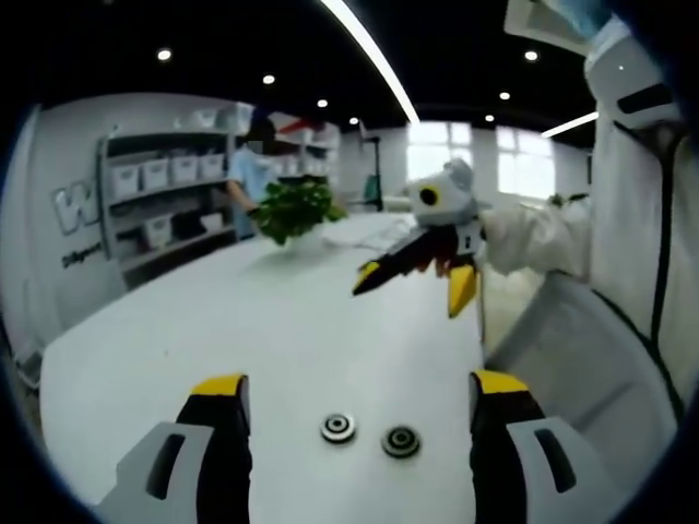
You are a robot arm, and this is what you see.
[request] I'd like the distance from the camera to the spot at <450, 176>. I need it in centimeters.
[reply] 23.7 cm
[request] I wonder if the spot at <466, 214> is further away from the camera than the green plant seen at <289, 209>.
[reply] No
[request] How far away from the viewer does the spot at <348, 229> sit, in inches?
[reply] 52.9 in
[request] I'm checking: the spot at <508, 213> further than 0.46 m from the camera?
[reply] No
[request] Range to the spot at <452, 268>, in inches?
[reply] 9.5 in
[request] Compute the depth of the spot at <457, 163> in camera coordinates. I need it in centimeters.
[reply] 23.6 cm
